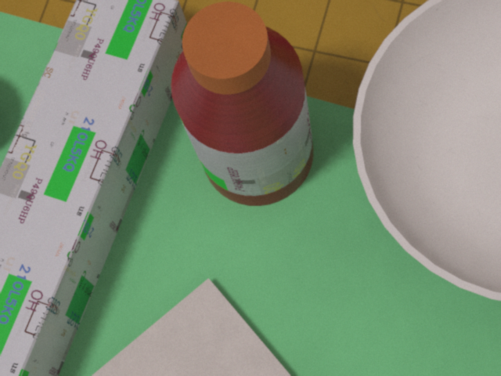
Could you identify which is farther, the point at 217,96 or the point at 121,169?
the point at 121,169

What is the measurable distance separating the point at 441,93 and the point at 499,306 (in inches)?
3.81

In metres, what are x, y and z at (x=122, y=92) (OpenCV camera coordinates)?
(-0.054, -0.041, 0.417)

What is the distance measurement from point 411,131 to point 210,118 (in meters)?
0.109

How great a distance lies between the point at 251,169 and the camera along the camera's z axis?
394mm

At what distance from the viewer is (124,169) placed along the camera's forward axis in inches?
16.78

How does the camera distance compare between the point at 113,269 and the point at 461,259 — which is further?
the point at 113,269

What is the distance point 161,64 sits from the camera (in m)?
0.432

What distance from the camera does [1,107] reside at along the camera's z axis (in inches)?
18.45

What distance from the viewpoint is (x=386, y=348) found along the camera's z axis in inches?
16.20

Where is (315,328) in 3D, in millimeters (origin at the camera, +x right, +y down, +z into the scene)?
(27, 60, 417)

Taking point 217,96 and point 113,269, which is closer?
point 217,96

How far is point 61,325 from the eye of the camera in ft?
1.339

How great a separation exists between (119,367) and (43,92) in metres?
0.121

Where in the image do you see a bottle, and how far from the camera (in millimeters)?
[243, 105], 355 millimeters

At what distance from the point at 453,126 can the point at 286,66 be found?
0.351 ft

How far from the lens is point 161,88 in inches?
17.36

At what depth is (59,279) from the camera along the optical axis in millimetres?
393
